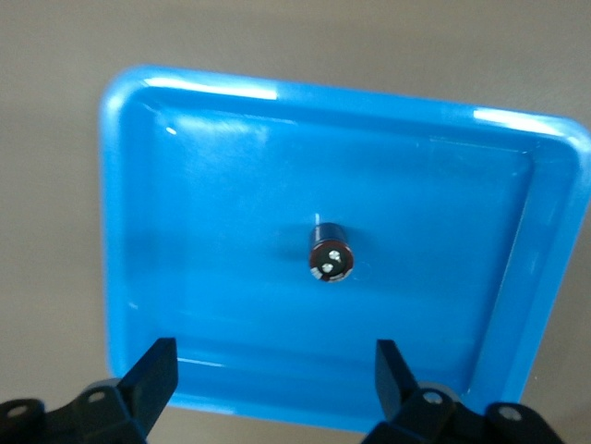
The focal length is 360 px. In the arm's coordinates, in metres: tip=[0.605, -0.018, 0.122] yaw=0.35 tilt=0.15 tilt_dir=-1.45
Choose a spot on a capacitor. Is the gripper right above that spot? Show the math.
Capacitor: pixel (331, 254)
Where the gripper would land: (291, 265)
Offset right in the image ≈ 0.029 m
Offset up in the image ≈ 0.024 m
Image right, in the arm's axes = (cos(yaw), sin(yaw)) = (cos(0.35), sin(0.35)) = (0.939, 0.343)
Image up, in the arm's axes = (-sin(yaw), cos(yaw)) = (-0.343, 0.939)
Move = offset right × image right + offset up × image up = 0.029 × (0.939, 0.343) + 0.024 × (-0.343, 0.939) = (0.019, 0.032) m
Goal = tip + move = (0.605, -0.018) + (0.019, 0.032) = (0.624, 0.014) m
Length of the move = √(0.019² + 0.032²) = 0.037 m
Lined up (within 0.02 m)? 0.037 ≥ 0.02, so no
